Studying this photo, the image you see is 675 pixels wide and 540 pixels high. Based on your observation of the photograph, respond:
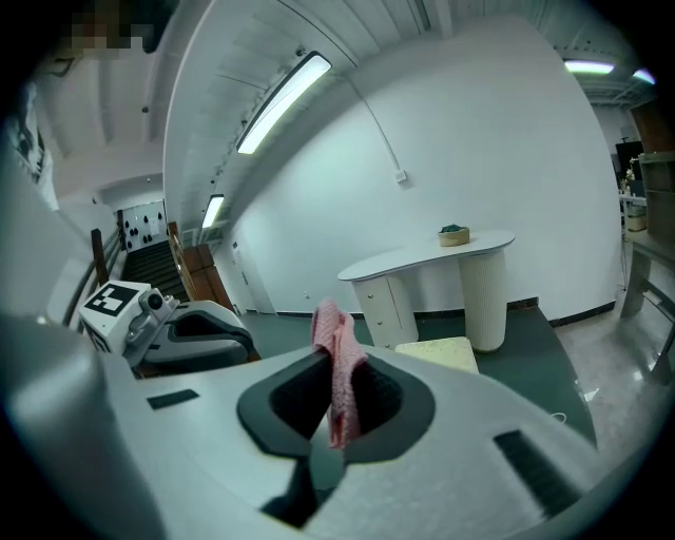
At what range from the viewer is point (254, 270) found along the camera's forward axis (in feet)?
10.322

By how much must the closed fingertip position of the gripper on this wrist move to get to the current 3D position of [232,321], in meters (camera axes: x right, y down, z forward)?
(-0.096, 0.002, 0.024)

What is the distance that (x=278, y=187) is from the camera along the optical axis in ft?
6.517

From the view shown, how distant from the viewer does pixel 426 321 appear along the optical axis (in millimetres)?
1408

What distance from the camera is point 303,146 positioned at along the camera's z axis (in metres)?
1.571

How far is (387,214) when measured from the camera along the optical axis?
1359 millimetres

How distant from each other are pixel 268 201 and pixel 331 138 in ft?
4.421

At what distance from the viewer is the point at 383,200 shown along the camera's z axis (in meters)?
1.338

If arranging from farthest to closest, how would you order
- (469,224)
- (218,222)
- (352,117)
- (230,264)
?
(230,264) > (218,222) > (352,117) > (469,224)

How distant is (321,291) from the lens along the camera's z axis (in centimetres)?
217.8

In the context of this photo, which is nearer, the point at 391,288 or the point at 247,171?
the point at 391,288

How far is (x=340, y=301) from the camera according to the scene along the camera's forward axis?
204.5cm

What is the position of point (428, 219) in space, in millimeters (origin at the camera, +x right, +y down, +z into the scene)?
(736, -364, 1182)

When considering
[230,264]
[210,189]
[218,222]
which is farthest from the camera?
[230,264]

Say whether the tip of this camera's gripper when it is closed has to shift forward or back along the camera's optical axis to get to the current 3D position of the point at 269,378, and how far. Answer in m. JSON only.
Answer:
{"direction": "back", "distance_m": 0.049}

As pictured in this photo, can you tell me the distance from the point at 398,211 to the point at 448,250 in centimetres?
63.6

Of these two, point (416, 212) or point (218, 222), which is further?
point (218, 222)

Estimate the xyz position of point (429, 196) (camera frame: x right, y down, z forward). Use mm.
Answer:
(724, -540, 1115)

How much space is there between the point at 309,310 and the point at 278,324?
75.2 centimetres

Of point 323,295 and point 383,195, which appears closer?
point 383,195

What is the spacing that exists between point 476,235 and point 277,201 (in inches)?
89.55

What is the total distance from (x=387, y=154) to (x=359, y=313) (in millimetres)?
1750

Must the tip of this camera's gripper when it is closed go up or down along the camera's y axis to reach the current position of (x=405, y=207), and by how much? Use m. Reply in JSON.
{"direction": "up", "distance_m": 0.538}

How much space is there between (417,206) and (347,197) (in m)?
0.672

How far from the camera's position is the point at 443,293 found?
1275 millimetres

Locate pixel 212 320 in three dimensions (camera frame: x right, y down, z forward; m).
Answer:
(-0.127, 0.056, 0.128)

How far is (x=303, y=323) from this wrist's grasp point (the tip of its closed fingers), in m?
2.543
